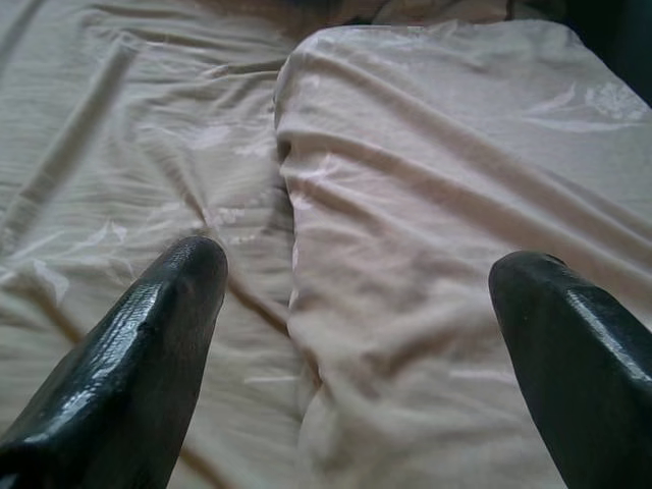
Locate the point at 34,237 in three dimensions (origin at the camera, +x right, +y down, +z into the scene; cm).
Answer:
(-26.1, -0.6, 36.0)

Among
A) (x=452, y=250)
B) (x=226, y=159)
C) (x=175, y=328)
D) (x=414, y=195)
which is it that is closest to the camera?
(x=175, y=328)

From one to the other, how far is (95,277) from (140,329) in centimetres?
31.8

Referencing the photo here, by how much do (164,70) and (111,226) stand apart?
0.305 m

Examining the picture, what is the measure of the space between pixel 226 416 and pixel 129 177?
275 mm

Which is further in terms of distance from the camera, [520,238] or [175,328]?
[520,238]

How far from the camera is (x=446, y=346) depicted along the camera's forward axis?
0.226 metres

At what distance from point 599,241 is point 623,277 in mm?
33

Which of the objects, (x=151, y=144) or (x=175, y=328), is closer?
(x=175, y=328)

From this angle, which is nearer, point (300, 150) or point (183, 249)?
point (183, 249)

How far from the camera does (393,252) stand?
0.904ft

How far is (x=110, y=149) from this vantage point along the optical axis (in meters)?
0.455

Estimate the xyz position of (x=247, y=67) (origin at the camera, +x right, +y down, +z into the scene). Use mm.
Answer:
(-121, -265, 609)

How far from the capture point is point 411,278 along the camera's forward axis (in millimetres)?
259

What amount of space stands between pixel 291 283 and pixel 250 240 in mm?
62

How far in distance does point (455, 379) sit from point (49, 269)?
12.72 inches

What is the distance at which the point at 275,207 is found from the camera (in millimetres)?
423

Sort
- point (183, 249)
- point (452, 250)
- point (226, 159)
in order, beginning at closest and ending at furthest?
point (183, 249) < point (452, 250) < point (226, 159)

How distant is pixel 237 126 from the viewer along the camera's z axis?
1.700ft

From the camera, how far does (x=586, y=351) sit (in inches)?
2.63

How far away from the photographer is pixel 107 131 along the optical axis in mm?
474

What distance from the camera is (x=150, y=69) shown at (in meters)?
0.573

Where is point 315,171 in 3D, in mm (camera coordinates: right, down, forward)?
(-11, -63, 354)
